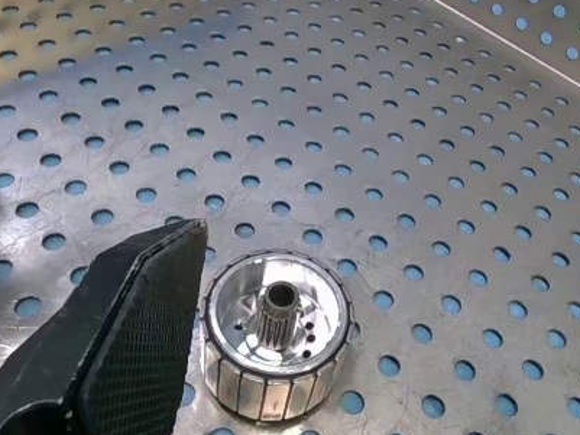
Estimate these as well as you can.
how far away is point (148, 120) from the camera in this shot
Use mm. 208 mm.
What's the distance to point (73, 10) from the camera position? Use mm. 244 mm.
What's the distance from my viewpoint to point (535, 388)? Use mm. 159 mm.
